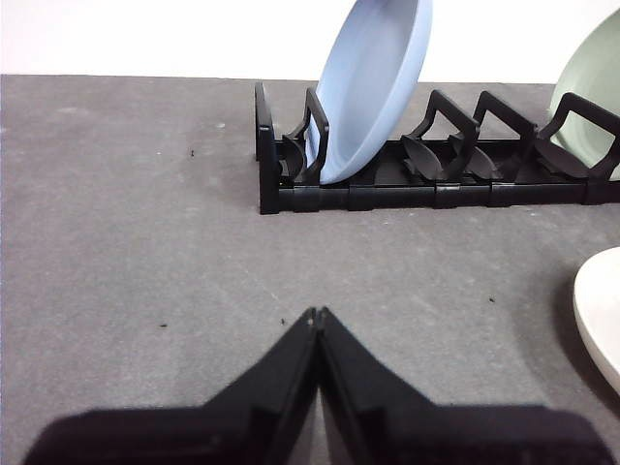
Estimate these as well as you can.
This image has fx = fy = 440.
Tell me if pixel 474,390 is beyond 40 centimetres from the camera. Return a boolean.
false
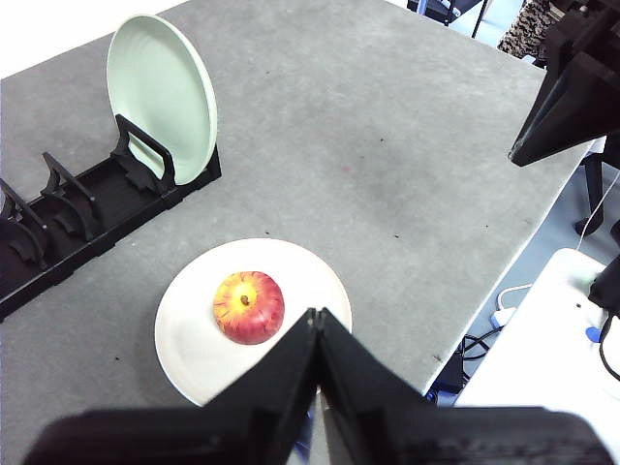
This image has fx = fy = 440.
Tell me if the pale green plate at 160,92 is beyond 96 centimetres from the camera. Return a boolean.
false
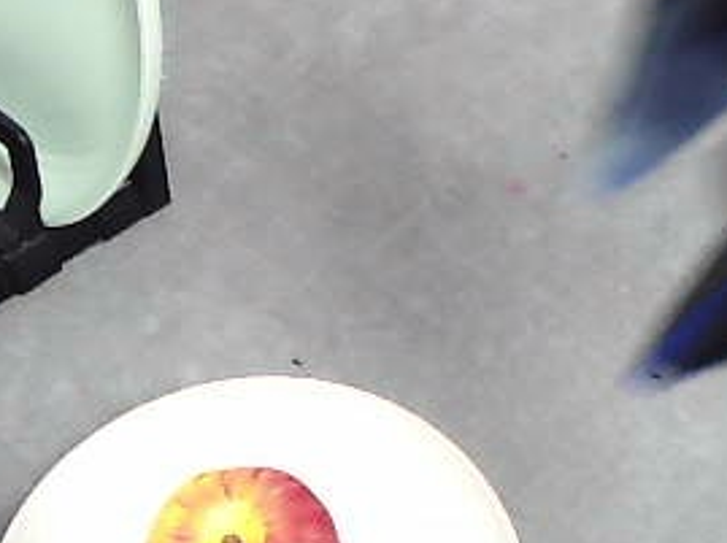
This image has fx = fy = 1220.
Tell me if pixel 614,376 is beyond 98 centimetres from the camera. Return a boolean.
false
